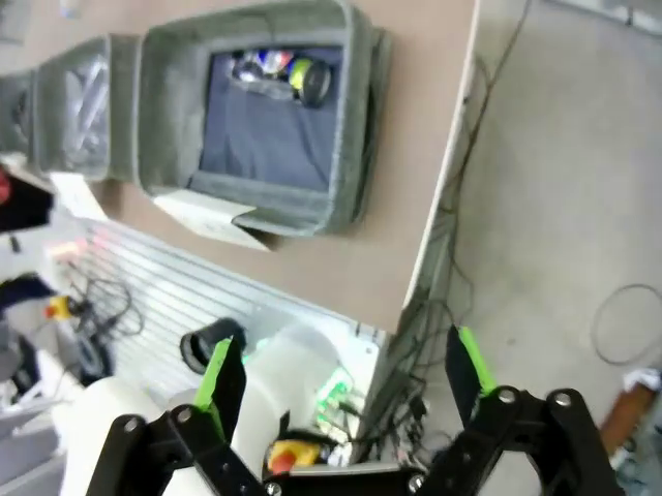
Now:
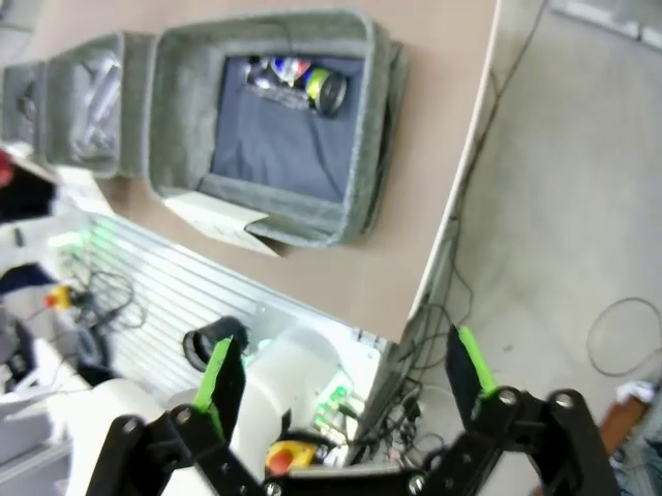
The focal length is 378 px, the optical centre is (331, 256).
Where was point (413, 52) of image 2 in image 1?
[396, 38]
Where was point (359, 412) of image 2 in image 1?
[360, 409]
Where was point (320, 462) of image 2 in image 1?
[324, 462]
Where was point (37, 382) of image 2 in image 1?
[41, 393]
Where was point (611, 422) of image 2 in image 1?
[619, 410]
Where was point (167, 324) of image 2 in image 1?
[164, 329]
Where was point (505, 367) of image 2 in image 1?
[509, 361]
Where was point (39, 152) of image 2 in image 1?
[33, 161]
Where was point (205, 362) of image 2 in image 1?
[204, 364]
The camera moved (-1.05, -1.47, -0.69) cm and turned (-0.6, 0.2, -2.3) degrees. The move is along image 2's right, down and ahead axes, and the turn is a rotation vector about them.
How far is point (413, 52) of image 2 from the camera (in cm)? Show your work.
Match in image 1: (396, 38)
Lens distortion: too large to triangulate
Depth ≈ 35.6 cm
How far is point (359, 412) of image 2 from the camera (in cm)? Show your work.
Match in image 1: (360, 409)
Lens distortion: too large to triangulate
Depth ≈ 60.2 cm
